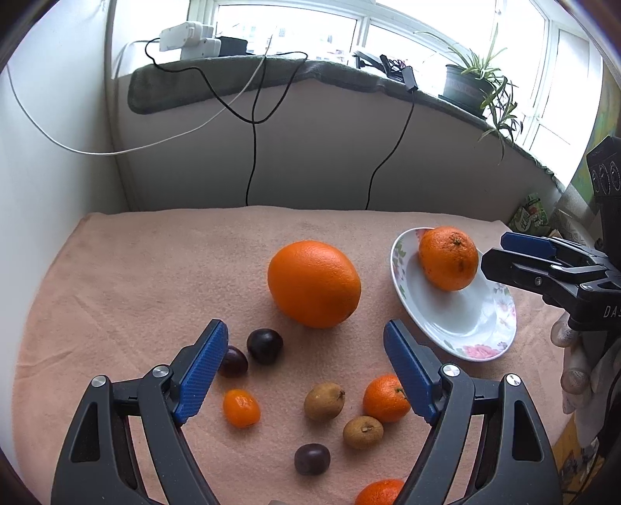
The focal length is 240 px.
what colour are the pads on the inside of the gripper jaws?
the pads are blue.
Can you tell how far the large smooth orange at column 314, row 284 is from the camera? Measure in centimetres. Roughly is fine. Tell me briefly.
Close to 16 cm.
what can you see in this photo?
there are several orange, dark and brown fruits, a flowery plate, a pinkish cloth, black gripper jaws, some cables, and a potted plant by a window.
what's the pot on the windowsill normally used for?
growing a plant in
